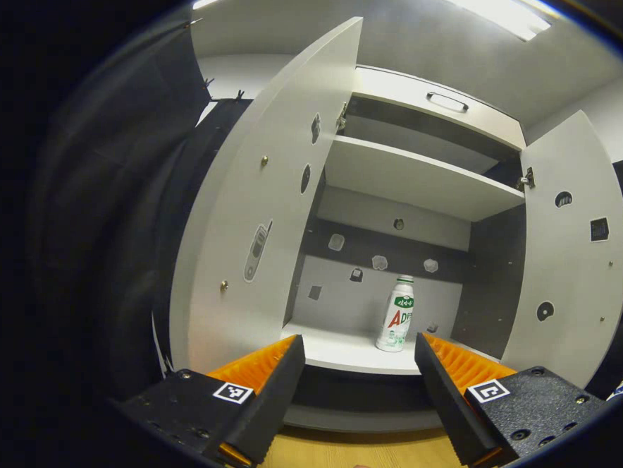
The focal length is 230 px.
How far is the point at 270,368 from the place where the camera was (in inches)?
4.03

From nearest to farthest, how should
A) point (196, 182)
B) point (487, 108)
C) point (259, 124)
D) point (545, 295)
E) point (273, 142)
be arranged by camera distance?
1. point (259, 124)
2. point (273, 142)
3. point (545, 295)
4. point (487, 108)
5. point (196, 182)

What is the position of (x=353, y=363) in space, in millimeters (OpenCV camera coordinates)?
(59, 254, 324)

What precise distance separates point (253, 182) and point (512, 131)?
0.63 m

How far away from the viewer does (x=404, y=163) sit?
15.61 inches

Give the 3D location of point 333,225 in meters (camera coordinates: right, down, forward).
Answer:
(0.062, -0.027, 0.627)

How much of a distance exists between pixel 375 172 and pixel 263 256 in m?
0.38

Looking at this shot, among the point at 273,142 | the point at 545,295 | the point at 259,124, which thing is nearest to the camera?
the point at 259,124

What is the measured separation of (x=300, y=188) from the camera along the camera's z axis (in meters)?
0.26

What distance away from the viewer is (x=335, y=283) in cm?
60.2

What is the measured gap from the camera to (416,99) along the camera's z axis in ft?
1.28

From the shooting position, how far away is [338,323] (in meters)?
0.58

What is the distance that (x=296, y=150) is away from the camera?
0.680 feet

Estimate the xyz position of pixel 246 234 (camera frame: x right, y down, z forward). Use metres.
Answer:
(-0.046, 0.001, 0.153)

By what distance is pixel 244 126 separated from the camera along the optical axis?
0.12 metres

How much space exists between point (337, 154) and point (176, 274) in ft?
1.36

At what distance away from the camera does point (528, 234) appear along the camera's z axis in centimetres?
30.5

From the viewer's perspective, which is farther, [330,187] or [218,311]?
[330,187]

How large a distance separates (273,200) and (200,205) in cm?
8.6

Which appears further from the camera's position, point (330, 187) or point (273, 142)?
point (330, 187)

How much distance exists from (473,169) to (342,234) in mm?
460

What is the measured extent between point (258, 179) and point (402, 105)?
0.44 metres

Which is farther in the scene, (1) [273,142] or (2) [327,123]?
(2) [327,123]
